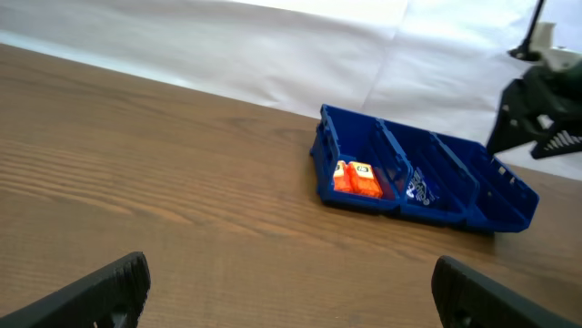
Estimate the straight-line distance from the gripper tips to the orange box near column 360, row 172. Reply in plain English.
It measures 33.9 cm.
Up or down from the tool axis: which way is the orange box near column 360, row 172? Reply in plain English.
Shift down.
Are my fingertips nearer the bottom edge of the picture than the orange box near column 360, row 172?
Yes.
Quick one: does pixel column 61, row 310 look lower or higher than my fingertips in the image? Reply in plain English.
In the image, pixel column 61, row 310 appears lower than the fingertips.
